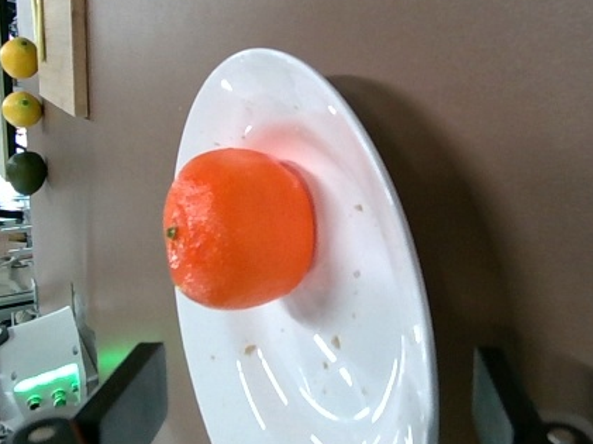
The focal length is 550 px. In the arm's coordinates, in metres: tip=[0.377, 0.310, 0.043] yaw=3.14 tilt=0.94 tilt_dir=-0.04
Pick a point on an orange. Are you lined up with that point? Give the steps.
Orange: at (240, 229)
Spot straight below the gripper: (449, 319)
Error right in the image ≈ -0.071 m
Error up in the image ≈ 0.028 m
Image right, in the arm's axes = (cos(yaw), sin(yaw)) = (cos(3.14), sin(3.14)) = (-1.000, 0.002)
Image up, in the arm's axes = (-sin(yaw), cos(yaw)) = (-0.002, -1.000)
Move = error right · image right + error up · image up = -0.071 · (-1.000, 0.002) + 0.028 · (-0.002, -1.000) = (0.071, -0.028) m
New position = tip + move = (0.377, 0.310) + (0.071, -0.028) = (0.448, 0.282) m
Length of the move = √(0.071² + (-0.028)²) = 0.076 m
Lined up (within 0.02 m)? 0.076 ≥ 0.02, so no
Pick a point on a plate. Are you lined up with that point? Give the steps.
Plate: at (316, 381)
Spot straight below the gripper: (449, 319)
Error right in the image ≈ -0.081 m
Error up in the image ≈ -0.053 m
Image right, in the arm's axes = (cos(yaw), sin(yaw)) = (cos(3.14), sin(3.14)) = (-1.000, 0.002)
Image up, in the arm's axes = (-sin(yaw), cos(yaw)) = (-0.002, -1.000)
Move = error right · image right + error up · image up = -0.081 · (-1.000, 0.002) + (-0.053) · (-0.002, -1.000) = (0.081, 0.053) m
New position = tip + move = (0.377, 0.310) + (0.081, 0.053) = (0.458, 0.363) m
Length of the move = √(0.081² + 0.053²) = 0.097 m
Lined up (within 0.02 m)? 0.097 ≥ 0.02, so no
